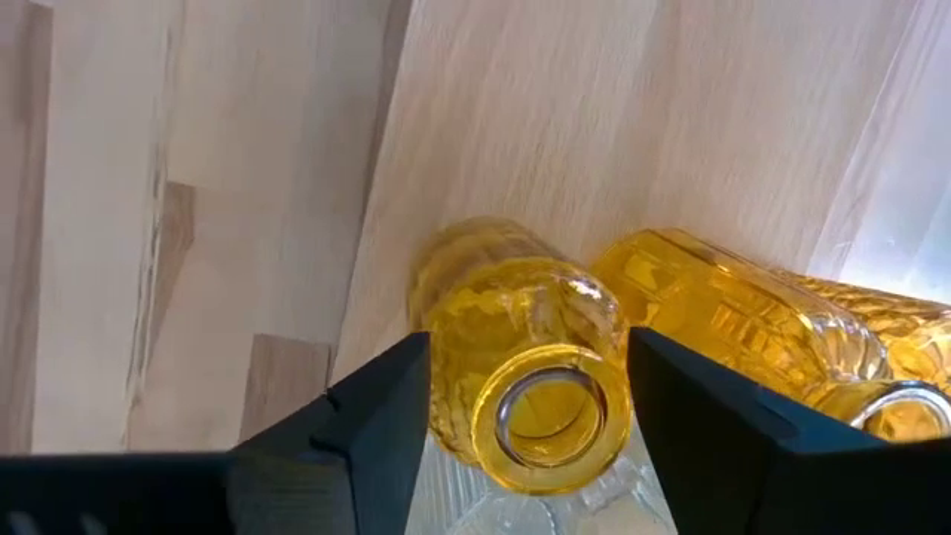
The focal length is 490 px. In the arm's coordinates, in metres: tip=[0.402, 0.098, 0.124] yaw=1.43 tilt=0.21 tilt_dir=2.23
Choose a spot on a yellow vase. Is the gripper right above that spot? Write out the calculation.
Yellow vase: pixel (520, 317)
Going straight down, the gripper lands at: (530, 351)
Offset right in the picture ≈ -0.002 m
Offset up in the picture ≈ 0.008 m
Picture right, in the arm's axes = (cos(yaw), sin(yaw)) = (cos(1.43), sin(1.43)) = (0.140, 0.990)
Picture up, in the arm's axes = (-sin(yaw), cos(yaw)) = (-0.990, 0.140)
Move = offset right × picture right + offset up × picture up = -0.002 × (0.140, 0.990) + 0.008 × (-0.990, 0.140) = (-0.008, -0.001) m
New position = tip + move = (0.402, 0.098) + (-0.008, -0.001) = (0.394, 0.097) m
Distance to move = √((-0.008)² + (-0.001)²) = 0.008 m
Lined up (within 0.02 m)? 0.008 < 0.02, so yes
